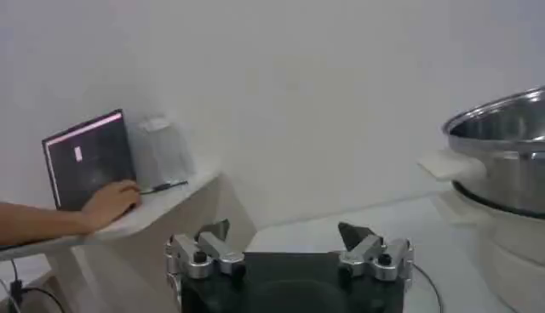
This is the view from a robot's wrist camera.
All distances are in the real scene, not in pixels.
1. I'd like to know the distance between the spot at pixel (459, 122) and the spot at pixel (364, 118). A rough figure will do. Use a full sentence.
Between the spot at pixel (459, 122) and the spot at pixel (364, 118), the distance is 29 cm.
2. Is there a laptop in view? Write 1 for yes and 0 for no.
1
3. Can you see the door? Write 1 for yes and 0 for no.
0
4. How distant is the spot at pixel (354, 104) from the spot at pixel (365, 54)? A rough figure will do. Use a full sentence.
The vector from the spot at pixel (365, 54) to the spot at pixel (354, 104) has a length of 12 cm.
